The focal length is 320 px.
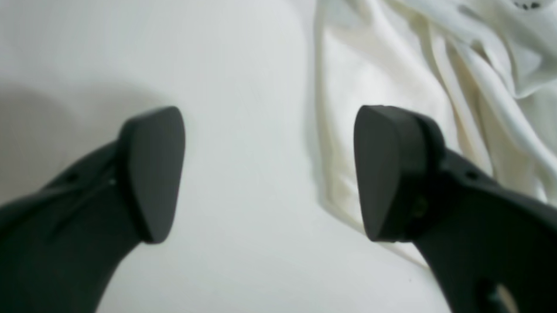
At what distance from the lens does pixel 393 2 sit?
208 millimetres

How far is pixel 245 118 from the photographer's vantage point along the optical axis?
0.20 meters

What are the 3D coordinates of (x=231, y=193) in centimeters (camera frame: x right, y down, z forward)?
(-2.8, 2.2, 19.3)

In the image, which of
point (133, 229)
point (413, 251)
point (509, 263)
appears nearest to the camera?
point (509, 263)

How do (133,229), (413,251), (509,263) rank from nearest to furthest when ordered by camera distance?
(509,263)
(133,229)
(413,251)

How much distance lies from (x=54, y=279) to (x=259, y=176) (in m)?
0.14

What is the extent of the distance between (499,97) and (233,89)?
0.16 meters

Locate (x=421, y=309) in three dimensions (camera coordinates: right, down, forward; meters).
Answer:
(0.078, 0.083, 0.175)

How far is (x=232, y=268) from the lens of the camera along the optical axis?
184 mm

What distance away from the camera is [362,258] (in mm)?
182

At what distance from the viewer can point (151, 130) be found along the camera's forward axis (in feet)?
0.30

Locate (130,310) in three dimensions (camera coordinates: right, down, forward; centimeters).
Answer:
(-8.4, 8.7, 18.3)

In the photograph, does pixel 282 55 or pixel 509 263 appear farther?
pixel 282 55

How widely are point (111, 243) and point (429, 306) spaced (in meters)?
0.17

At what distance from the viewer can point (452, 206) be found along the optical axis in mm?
74

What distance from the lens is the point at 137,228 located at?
0.288 ft

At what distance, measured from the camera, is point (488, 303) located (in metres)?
0.07

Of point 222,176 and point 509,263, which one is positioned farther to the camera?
point 222,176

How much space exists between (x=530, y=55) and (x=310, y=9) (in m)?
0.14

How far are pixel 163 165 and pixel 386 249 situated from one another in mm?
137

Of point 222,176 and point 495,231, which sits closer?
point 495,231

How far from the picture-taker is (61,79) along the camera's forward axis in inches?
8.45
